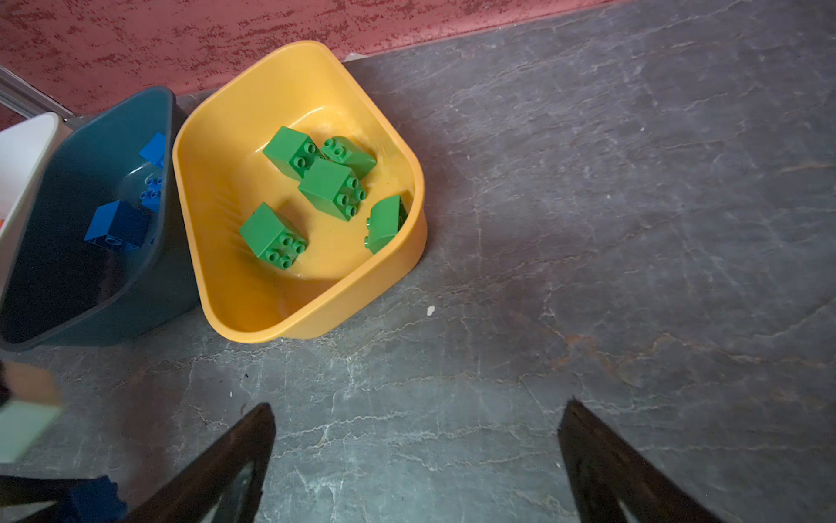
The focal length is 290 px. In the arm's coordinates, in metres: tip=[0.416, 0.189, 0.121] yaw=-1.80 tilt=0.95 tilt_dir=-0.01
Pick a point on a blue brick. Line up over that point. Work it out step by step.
Blue brick: at (117, 229)
Spot straight below the gripper: (459, 413)
Gap right in the image ≈ -0.337 m
Gap up in the image ≈ 0.161 m
Image right, in the arm's axes = (cos(yaw), sin(yaw)) = (cos(-1.80), sin(-1.80)) = (-0.227, -0.974)
Image up, in the arm's axes = (-sin(yaw), cos(yaw)) = (0.974, -0.227)
Move = gap right × image right + gap up × image up = -0.337 × (-0.227, -0.974) + 0.161 × (0.974, -0.227) = (0.233, 0.292) m
Target = tip + move = (0.416, 0.189) + (0.233, 0.292) = (0.649, 0.481) m
Distance to move = √(0.233² + 0.292²) = 0.374 m
Lined up to begin with (within 0.02 m)? 0.374 ≥ 0.02, so no
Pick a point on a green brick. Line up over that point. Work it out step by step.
Green brick: at (274, 240)
Spot straight below the gripper: (459, 413)
Gap right in the image ≈ -0.133 m
Gap up in the image ≈ 0.117 m
Image right, in the arm's axes = (cos(yaw), sin(yaw)) = (cos(-1.80), sin(-1.80)) = (-0.227, -0.974)
Image up, in the arm's axes = (-sin(yaw), cos(yaw)) = (0.974, -0.227)
Move = gap right × image right + gap up × image up = -0.133 × (-0.227, -0.974) + 0.117 × (0.974, -0.227) = (0.144, 0.103) m
Target = tip + move = (0.416, 0.189) + (0.144, 0.103) = (0.560, 0.292) m
Distance to move = √(0.144² + 0.103²) = 0.177 m
Lined up to begin with (within 0.02 m)? 0.177 ≥ 0.02, so no
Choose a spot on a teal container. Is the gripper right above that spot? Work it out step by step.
Teal container: at (85, 295)
Spot straight below the gripper: (459, 413)
Gap right in the image ≈ -0.364 m
Gap up in the image ≈ 0.101 m
Image right, in the arm's axes = (cos(yaw), sin(yaw)) = (cos(-1.80), sin(-1.80)) = (-0.227, -0.974)
Image up, in the arm's axes = (-sin(yaw), cos(yaw)) = (0.974, -0.227)
Move = gap right × image right + gap up × image up = -0.364 × (-0.227, -0.974) + 0.101 × (0.974, -0.227) = (0.181, 0.332) m
Target = tip + move = (0.416, 0.189) + (0.181, 0.332) = (0.597, 0.521) m
Distance to move = √(0.181² + 0.332²) = 0.378 m
Lined up (within 0.02 m)? 0.378 ≥ 0.02, so no
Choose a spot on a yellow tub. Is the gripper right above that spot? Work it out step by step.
Yellow tub: at (297, 89)
Spot straight below the gripper: (459, 413)
Gap right in the image ≈ -0.138 m
Gap up in the image ≈ 0.280 m
Image right, in the arm's axes = (cos(yaw), sin(yaw)) = (cos(-1.80), sin(-1.80)) = (-0.227, -0.974)
Image up, in the arm's axes = (-sin(yaw), cos(yaw)) = (0.974, -0.227)
Move = gap right × image right + gap up × image up = -0.138 × (-0.227, -0.974) + 0.280 × (0.974, -0.227) = (0.304, 0.071) m
Target = tip + move = (0.416, 0.189) + (0.304, 0.071) = (0.720, 0.260) m
Distance to move = √(0.304² + 0.071²) = 0.312 m
Lined up (within 0.02 m)? 0.312 ≥ 0.02, so no
